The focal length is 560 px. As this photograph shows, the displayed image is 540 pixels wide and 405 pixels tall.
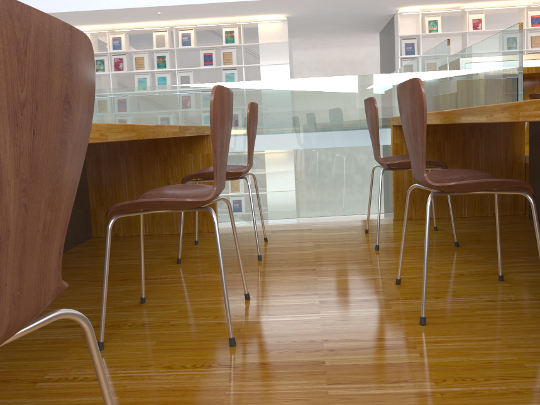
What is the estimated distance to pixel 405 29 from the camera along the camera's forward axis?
902cm

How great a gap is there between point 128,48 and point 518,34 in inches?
284

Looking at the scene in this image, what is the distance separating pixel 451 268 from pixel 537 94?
268 centimetres

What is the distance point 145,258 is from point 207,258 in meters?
0.31

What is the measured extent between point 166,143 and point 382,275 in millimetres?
1566

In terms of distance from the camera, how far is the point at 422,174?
5.43ft

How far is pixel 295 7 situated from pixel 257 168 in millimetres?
5644

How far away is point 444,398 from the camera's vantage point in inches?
45.3

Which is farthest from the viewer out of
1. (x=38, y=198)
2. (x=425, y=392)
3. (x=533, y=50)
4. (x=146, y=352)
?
(x=533, y=50)

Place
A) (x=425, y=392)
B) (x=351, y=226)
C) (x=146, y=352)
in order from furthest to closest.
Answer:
(x=351, y=226) > (x=146, y=352) > (x=425, y=392)

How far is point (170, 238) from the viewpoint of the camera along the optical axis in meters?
3.10

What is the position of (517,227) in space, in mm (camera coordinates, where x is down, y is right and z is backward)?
(129, 1290, -2882)

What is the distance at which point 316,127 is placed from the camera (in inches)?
128

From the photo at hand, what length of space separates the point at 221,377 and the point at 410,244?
153 cm

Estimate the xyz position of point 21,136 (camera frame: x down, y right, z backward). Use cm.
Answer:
(-6, -22, -50)

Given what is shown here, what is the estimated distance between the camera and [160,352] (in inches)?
58.3

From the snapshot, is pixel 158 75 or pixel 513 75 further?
pixel 158 75

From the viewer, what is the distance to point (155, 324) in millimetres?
1703

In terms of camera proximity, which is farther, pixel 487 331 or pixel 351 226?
pixel 351 226

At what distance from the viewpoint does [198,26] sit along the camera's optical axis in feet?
29.1

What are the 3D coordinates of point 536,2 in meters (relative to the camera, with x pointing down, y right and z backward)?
(-3.13, 4.17, -8.62)

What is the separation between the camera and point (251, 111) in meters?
2.41

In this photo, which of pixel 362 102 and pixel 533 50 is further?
pixel 533 50
